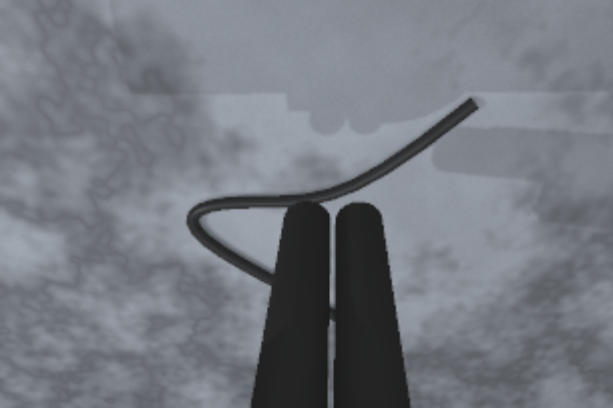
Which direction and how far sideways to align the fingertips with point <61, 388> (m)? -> Left: 0.142 meters
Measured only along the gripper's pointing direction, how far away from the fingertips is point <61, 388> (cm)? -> Approx. 4.7 centimeters
